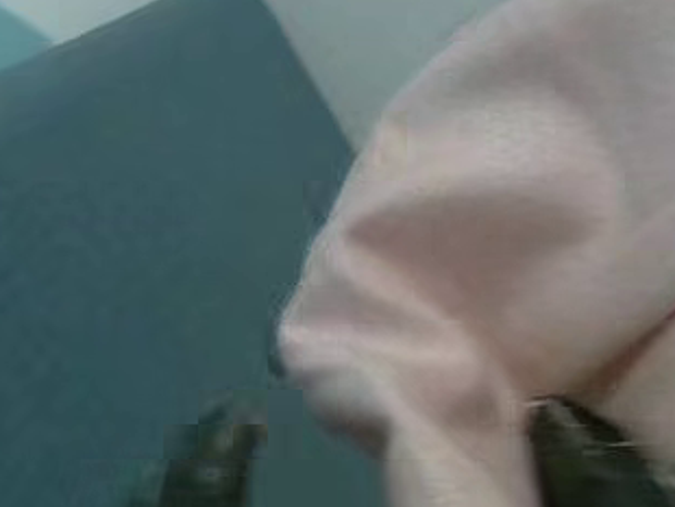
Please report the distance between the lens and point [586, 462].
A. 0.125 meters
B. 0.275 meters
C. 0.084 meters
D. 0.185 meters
C. 0.084 meters
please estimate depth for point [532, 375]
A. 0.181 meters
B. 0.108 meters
B. 0.108 meters
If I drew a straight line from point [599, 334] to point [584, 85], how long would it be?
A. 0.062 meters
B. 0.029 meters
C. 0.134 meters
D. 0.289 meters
B. 0.029 meters
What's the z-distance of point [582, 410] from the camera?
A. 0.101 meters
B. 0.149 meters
A. 0.101 meters
